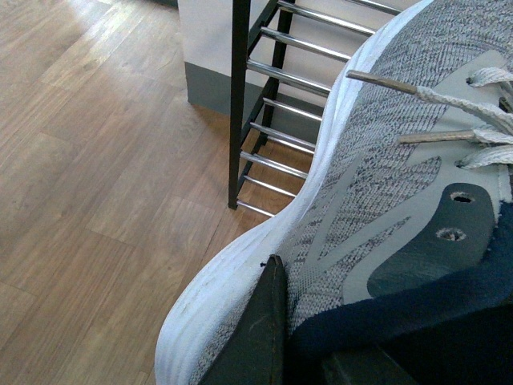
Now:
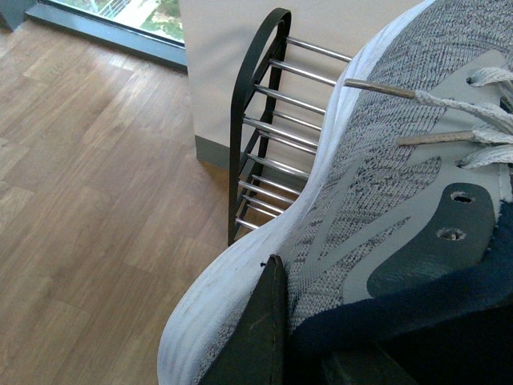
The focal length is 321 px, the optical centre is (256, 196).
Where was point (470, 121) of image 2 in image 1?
moved
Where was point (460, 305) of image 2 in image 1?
on the gripper
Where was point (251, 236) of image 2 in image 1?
moved
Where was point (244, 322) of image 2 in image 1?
on the gripper
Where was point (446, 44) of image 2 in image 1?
moved
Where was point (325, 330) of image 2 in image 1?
on the gripper
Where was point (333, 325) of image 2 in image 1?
on the gripper
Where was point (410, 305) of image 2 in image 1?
on the gripper
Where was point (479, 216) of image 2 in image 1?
on the gripper
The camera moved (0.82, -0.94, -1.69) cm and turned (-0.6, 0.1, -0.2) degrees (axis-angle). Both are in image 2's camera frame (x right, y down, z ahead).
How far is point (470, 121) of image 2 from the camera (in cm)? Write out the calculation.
Match in image 1: it moved, so can't triangulate
Depth ≈ 9.2 cm
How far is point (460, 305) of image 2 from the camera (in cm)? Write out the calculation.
Match in image 1: it moves with the camera, so can't triangulate
Depth ≈ 6.1 cm
